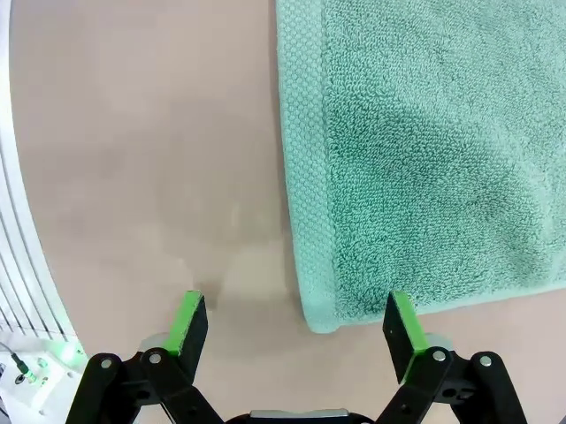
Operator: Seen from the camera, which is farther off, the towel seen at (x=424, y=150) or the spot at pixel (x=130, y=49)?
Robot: the towel seen at (x=424, y=150)
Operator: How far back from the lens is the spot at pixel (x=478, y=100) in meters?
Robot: 0.117 m
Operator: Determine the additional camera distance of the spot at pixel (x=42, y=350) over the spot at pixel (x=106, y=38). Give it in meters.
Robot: 0.225 m
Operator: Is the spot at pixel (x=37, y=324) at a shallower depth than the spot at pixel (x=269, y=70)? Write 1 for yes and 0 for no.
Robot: 0
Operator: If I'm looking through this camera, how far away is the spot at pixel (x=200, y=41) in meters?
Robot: 0.106 m
